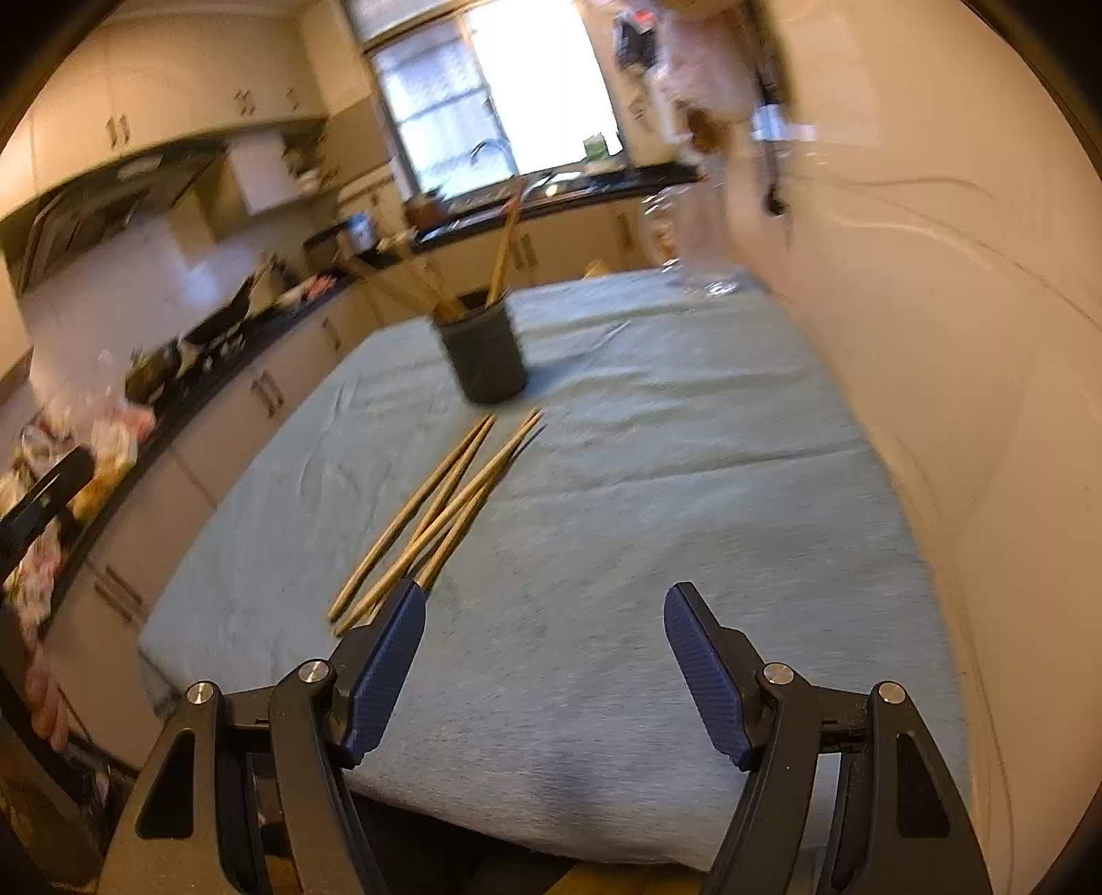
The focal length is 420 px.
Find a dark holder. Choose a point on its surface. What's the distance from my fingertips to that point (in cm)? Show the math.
Where the fingertips would meet: pixel (546, 591), depth: about 12.9 cm
Dark holder: pixel (480, 343), depth: about 37.5 cm
Forward = object depth - fingertip depth = 37.5 - 12.9 = 24.6 cm
Right of the fingertips: about -5.9 cm
Down from the fingertips: about -15.8 cm
Distance = sqrt(forward^2 + right^2 + down^2) = sqrt(24.6^2 + (-5.9)^2 + (-15.8)^2) = 29.8 cm
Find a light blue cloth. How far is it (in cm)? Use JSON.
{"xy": [698, 449], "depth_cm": 29.2}
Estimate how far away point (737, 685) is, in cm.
6.8
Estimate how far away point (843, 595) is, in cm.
17.7
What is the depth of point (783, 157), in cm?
45.2
